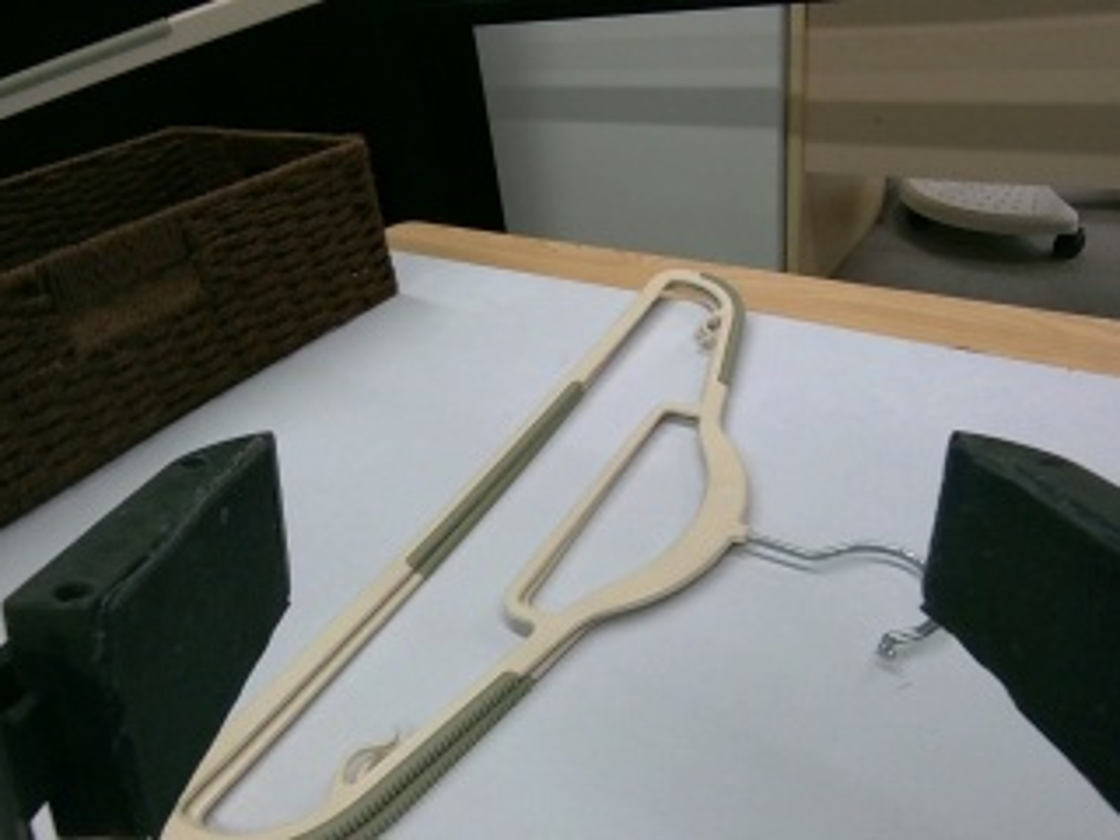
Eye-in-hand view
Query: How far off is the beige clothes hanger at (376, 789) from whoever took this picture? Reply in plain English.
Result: Roughly 24.9 centimeters from the viewpoint.
